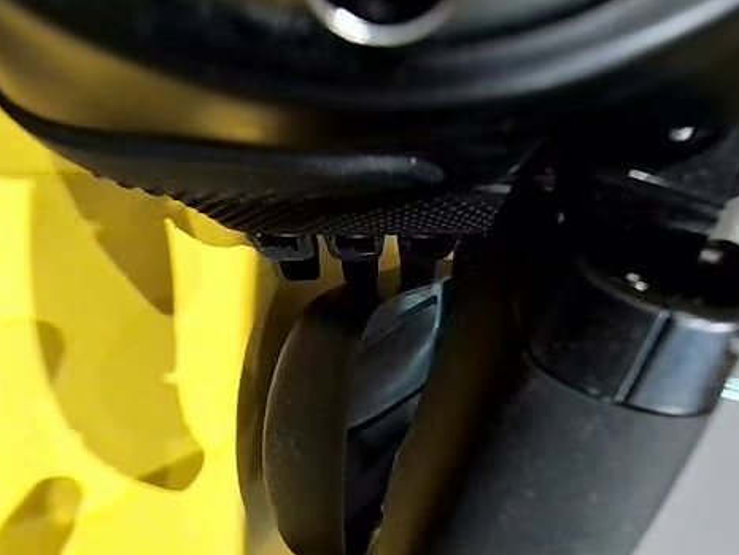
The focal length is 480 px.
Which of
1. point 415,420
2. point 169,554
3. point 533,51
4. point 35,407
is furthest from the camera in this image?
point 169,554

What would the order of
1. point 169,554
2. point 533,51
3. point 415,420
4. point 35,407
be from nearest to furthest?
point 533,51 → point 415,420 → point 35,407 → point 169,554

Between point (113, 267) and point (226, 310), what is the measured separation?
0.05m

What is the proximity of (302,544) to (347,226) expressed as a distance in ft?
0.53

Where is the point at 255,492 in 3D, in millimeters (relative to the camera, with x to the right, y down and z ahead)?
(-52, 97, 214)

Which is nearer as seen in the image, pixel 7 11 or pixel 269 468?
pixel 7 11

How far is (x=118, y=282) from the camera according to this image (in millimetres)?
134

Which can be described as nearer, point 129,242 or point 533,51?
point 533,51

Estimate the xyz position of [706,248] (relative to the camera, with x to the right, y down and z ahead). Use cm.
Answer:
(4.1, -0.3, 5.7)

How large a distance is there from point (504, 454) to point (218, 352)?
136 mm

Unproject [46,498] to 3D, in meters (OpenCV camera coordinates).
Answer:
(-0.085, 0.059, 0.129)

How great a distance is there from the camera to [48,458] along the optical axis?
0.417 ft

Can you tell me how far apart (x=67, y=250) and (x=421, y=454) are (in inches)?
3.94

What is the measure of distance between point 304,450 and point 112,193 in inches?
4.39

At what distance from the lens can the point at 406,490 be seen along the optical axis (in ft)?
0.23

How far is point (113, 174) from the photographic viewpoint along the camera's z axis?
71mm

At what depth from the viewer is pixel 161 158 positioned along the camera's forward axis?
6.5 cm

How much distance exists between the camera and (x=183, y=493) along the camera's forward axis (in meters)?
0.17

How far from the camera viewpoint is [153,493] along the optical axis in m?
0.16

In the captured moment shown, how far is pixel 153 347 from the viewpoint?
0.486ft

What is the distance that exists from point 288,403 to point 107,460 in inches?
2.43

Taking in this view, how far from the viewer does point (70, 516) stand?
136 mm

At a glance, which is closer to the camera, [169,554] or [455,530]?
[455,530]
